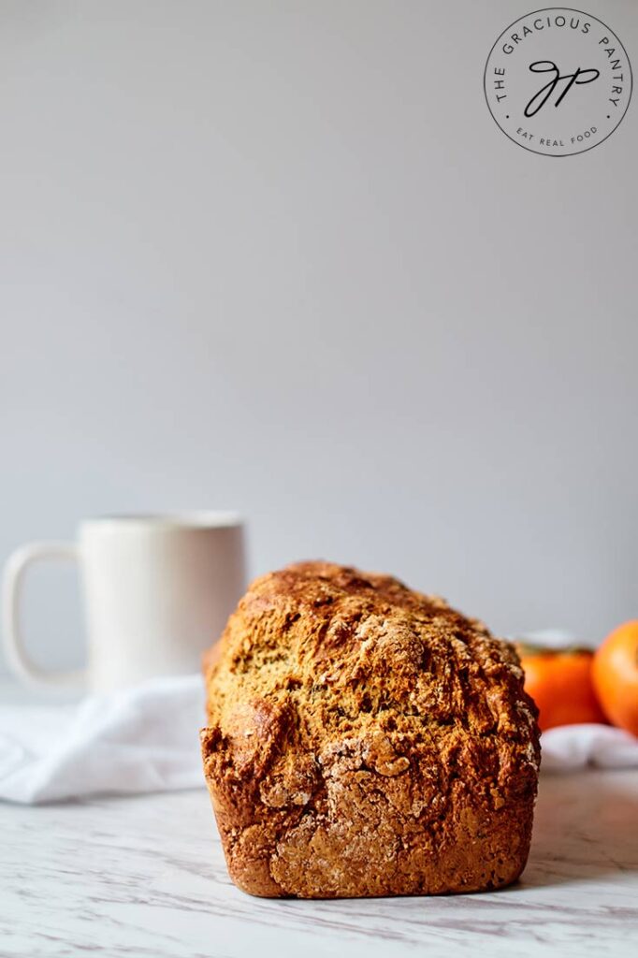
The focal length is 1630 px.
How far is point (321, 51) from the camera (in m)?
0.76
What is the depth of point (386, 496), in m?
0.96
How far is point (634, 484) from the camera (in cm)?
79.0
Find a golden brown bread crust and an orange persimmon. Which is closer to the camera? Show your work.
Golden brown bread crust: pixel (365, 741), depth ≈ 59.5 cm
Orange persimmon: pixel (560, 685), depth ≈ 79.8 cm
Comparison: 59.5 < 79.8
Answer: golden brown bread crust
